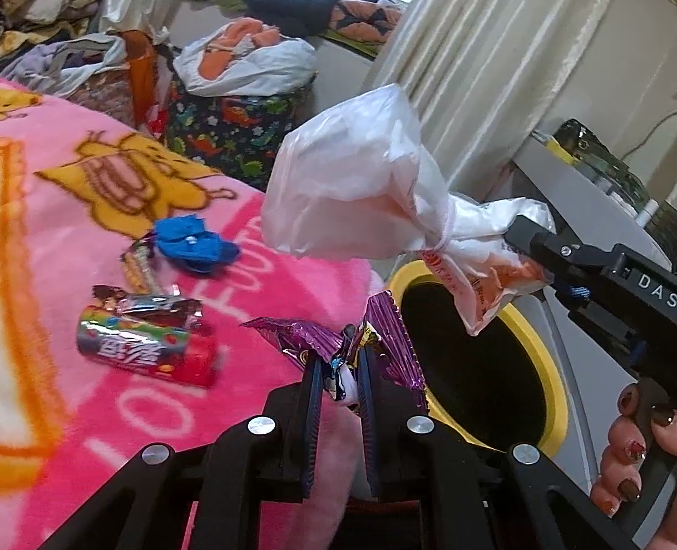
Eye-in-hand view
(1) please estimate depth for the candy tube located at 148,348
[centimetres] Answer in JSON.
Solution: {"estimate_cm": 17.9}
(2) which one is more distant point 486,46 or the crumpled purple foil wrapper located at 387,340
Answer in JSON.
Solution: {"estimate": "point 486,46"}
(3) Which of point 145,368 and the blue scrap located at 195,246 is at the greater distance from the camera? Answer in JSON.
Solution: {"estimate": "blue scrap located at 195,246"}
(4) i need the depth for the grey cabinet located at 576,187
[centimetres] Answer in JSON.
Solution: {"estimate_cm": 81.7}
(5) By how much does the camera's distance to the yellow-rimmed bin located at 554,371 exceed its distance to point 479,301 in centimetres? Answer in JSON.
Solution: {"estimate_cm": 19.8}
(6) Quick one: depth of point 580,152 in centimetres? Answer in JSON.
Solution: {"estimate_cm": 105.9}
